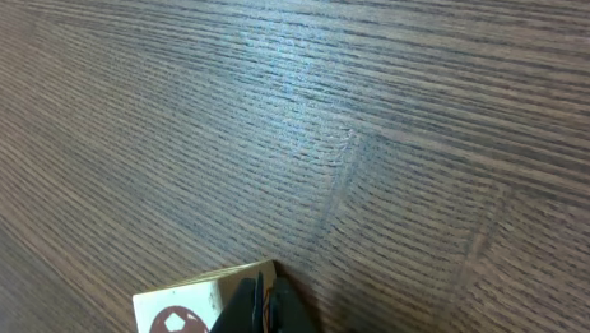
1. The spot at pixel (190, 206) vs the spot at pixel (236, 327): how much deeper into the scene is the first (cm)?
approximately 7.0 cm
2. Which of the spot at pixel (274, 91) and the spot at pixel (552, 160) is the camera farther from?
the spot at pixel (274, 91)
3. Next: the spot at pixel (222, 320) or the spot at pixel (413, 31), which is closer to the camera?
the spot at pixel (222, 320)
